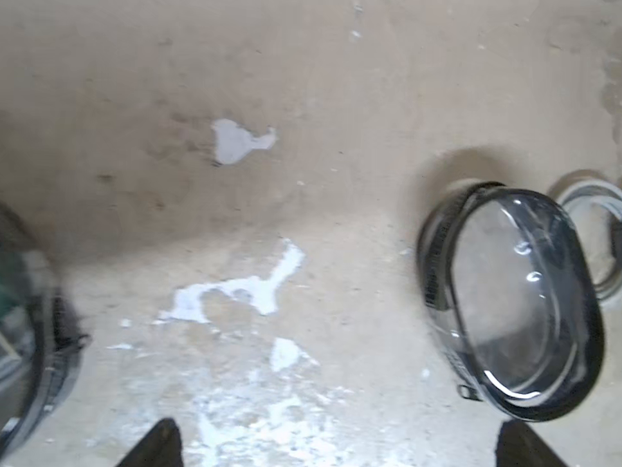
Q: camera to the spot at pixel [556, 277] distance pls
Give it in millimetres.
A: 230 mm
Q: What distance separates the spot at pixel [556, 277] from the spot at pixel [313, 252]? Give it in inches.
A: 5.3 in
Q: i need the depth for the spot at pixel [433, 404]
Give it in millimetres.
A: 228 mm
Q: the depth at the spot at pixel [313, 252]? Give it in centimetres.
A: 21.6 cm
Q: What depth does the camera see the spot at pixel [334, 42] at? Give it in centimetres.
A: 22.3 cm
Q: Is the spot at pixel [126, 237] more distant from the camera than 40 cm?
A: no
